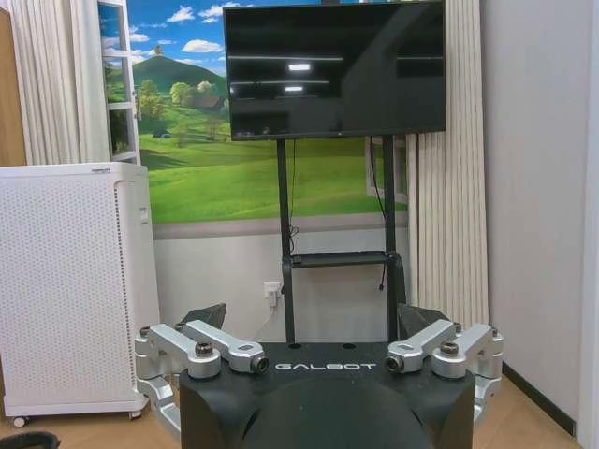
- What's farther from the viewpoint: pixel 591,40 or pixel 514,416?
- Pixel 514,416
- Which one is more distant from the lens: pixel 438,113 or pixel 576,231?
- Pixel 438,113
- More than 1.4 metres between the camera and pixel 297,206?
- Yes
- Tell me the distance between the camera and pixel 391,18.
- 1.58 metres
- From the camera's point of view, is pixel 511,397 more than 1.1 metres away?
- Yes
